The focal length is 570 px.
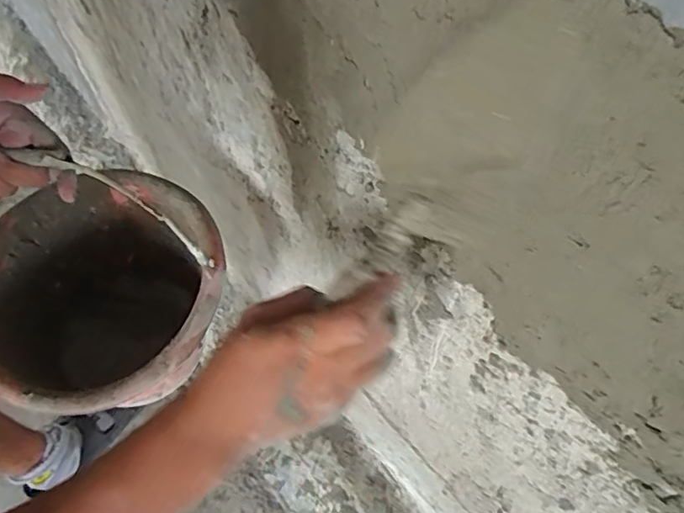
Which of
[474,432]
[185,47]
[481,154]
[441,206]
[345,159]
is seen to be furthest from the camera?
[185,47]

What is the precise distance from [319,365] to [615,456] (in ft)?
0.693

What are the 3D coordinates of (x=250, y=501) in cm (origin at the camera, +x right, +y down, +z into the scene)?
(-18.4, 49.3, 114.7)

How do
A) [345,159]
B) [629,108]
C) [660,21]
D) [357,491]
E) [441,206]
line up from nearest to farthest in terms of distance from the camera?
[660,21]
[629,108]
[441,206]
[345,159]
[357,491]

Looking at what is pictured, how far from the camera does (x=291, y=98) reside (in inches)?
19.18

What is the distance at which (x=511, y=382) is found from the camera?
1.460ft

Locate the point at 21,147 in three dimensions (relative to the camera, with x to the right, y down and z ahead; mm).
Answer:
(-266, -90, 476)

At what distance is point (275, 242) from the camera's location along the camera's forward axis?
79.0 centimetres

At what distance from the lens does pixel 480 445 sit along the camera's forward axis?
1.866 feet

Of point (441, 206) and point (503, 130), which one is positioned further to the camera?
point (441, 206)

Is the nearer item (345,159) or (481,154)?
(481,154)

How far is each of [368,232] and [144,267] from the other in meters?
0.450

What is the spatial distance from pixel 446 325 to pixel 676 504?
0.661 ft

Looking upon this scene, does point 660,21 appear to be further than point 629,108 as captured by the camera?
No

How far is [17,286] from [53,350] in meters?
0.098

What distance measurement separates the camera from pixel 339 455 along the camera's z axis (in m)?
1.120

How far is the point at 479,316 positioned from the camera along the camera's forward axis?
1.410 feet

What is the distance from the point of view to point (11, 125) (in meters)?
0.466

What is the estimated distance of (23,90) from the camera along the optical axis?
43.3 cm

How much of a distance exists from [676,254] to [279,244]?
577mm

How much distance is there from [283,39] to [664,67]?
29.8cm

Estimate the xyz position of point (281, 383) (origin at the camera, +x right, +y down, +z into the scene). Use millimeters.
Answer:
(-37, 78, 351)

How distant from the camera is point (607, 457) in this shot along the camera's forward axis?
1.275ft
